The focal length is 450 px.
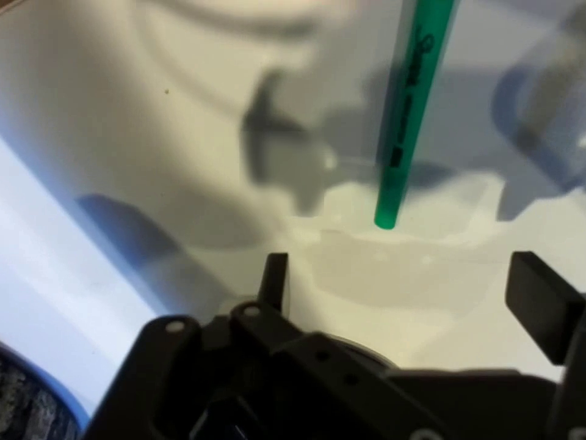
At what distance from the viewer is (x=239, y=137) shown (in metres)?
0.17

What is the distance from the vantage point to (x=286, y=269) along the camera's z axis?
146mm

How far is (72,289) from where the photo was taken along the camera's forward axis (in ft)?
0.80

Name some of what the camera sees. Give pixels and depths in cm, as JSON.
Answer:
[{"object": "green pen", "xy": [412, 116], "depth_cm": 15.0}]

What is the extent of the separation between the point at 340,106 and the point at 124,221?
0.11 metres

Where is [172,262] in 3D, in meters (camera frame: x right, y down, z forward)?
(-0.059, 0.021, 0.224)

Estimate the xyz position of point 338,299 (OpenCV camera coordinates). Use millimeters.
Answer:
(24, 42, 235)

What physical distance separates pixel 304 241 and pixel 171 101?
84 mm

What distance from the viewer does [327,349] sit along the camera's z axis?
0.310 feet

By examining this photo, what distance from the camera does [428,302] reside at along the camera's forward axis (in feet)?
0.76

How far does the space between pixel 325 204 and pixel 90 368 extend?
205mm

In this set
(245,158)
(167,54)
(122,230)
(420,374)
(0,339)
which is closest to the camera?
(420,374)

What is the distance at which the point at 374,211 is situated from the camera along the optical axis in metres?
0.19

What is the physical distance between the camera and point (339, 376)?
0.283ft

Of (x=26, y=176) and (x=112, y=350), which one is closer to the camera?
(x=26, y=176)

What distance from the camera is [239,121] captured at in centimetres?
16.8

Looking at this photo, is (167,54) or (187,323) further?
(167,54)

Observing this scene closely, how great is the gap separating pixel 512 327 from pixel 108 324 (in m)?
0.23
